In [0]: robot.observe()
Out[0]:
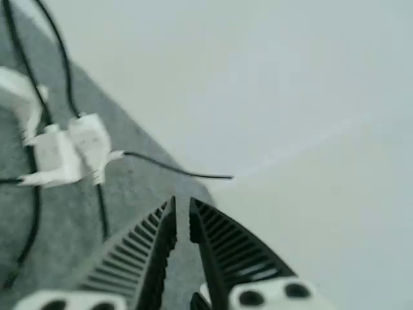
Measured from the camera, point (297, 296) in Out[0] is 3 in away.
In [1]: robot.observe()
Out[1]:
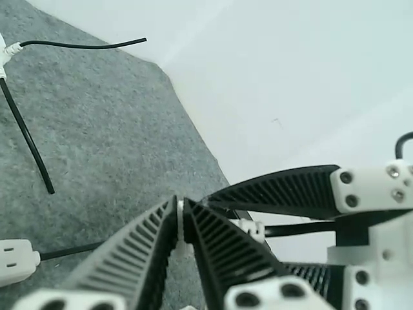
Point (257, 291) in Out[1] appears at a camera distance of 3 in.
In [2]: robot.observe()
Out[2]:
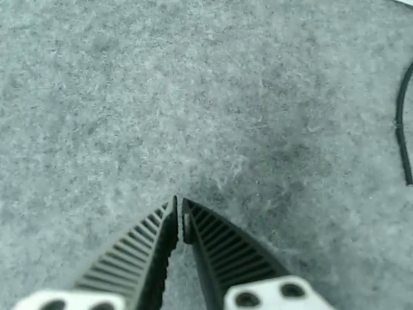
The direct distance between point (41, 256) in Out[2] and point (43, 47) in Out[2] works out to 4 in.
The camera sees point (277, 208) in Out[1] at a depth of 5 in.
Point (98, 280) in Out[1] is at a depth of 3 in.
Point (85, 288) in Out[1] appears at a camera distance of 3 in.
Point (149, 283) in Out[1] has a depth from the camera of 3 in.
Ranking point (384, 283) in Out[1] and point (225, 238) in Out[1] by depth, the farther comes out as point (384, 283) in Out[1].
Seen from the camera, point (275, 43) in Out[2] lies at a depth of 7 in.
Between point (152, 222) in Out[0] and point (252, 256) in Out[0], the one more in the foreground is point (252, 256) in Out[0].
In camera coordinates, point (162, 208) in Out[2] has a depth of 5 in.
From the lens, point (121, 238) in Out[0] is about 4 in away.
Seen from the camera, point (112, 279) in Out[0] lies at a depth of 3 in.
